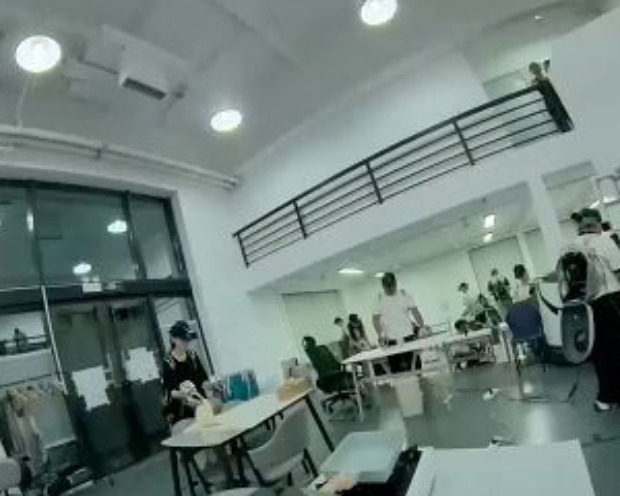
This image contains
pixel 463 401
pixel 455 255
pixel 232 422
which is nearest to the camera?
pixel 232 422

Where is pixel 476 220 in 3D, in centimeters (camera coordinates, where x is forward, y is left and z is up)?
(562.7, -305.5, 61.6)

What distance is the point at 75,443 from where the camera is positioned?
2.99m

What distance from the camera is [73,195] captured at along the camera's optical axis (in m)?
4.85

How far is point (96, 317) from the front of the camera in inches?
164.98

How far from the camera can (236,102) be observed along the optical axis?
6178 mm

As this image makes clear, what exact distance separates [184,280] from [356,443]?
19.072 ft

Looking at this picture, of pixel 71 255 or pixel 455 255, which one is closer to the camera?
pixel 71 255

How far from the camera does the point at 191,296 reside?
5.92 m

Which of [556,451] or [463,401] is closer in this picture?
[556,451]

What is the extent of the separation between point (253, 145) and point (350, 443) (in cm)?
717.0

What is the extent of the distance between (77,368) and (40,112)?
13.925ft

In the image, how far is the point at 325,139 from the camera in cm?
631.5

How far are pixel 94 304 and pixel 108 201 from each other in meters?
2.17

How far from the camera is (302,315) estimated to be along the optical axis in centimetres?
805.1

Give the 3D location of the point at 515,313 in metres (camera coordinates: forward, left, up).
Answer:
(3.607, -2.645, -0.700)

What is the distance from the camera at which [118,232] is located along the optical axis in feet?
17.47

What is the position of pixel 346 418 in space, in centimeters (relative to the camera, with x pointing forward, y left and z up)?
(365.2, -51.4, -219.3)

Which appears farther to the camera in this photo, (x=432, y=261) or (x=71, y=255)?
(x=432, y=261)

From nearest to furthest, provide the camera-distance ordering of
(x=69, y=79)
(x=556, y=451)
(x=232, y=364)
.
(x=556, y=451)
(x=69, y=79)
(x=232, y=364)

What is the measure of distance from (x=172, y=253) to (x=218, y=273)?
3.381ft

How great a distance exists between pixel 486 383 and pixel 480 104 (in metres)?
4.24

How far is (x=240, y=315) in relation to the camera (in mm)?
6356
